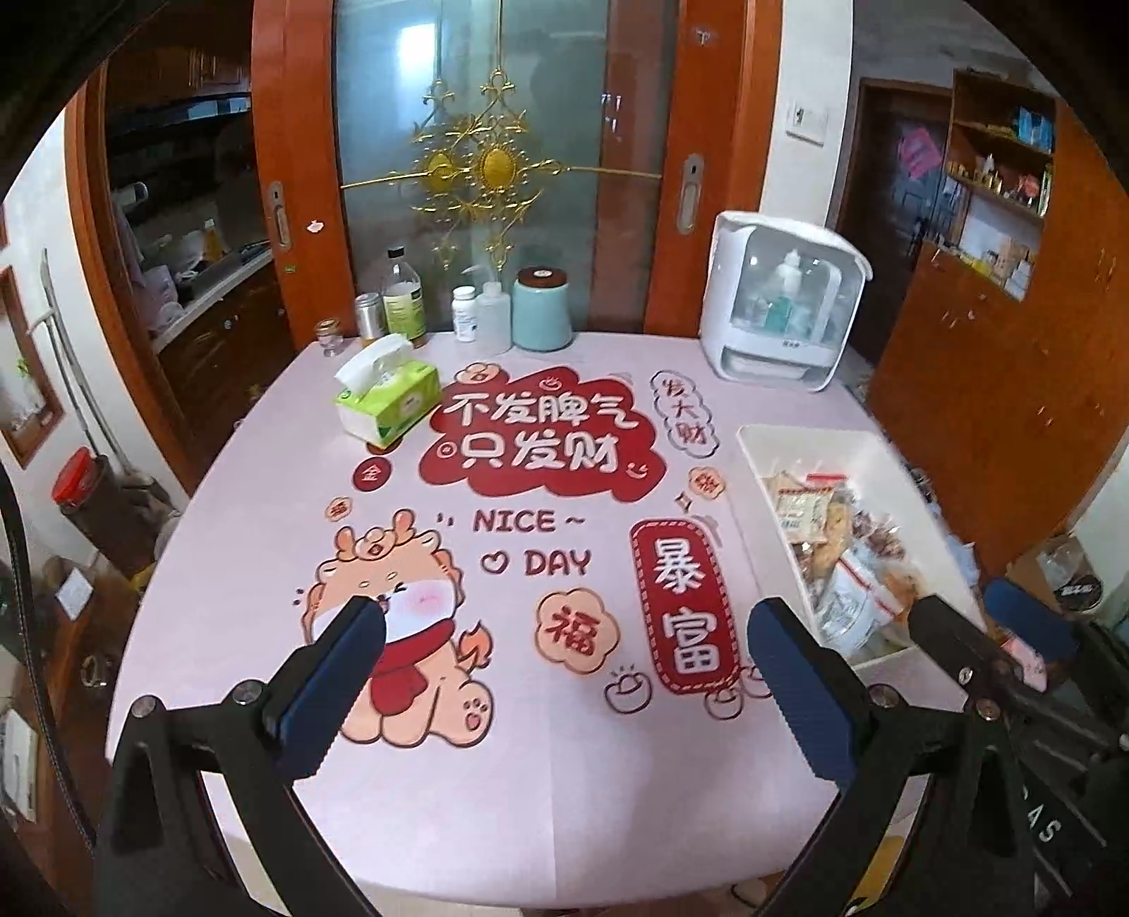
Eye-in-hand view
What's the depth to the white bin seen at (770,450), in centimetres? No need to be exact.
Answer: 52cm.
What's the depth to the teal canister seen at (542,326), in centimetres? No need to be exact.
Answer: 73cm.
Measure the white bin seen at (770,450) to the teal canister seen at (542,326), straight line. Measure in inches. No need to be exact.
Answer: 17in.
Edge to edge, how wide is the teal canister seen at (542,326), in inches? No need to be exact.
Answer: 4in.
